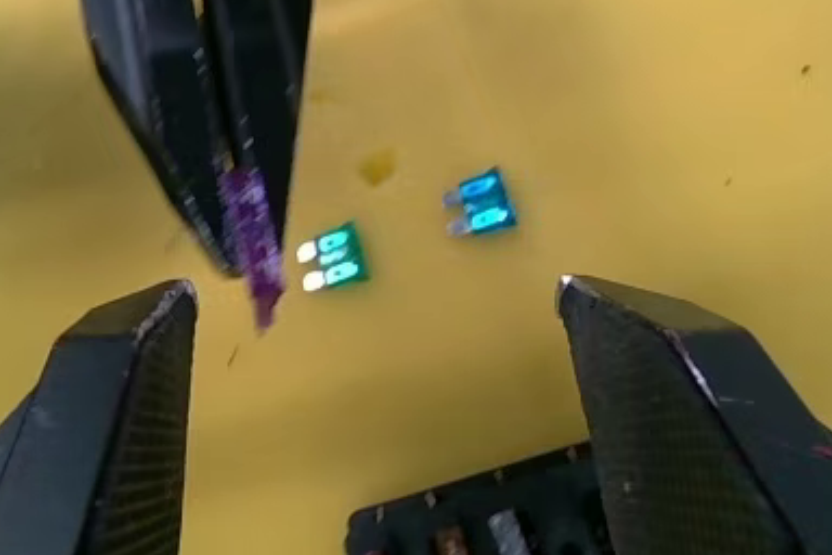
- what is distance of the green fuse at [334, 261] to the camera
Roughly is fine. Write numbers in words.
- twenty-four centimetres
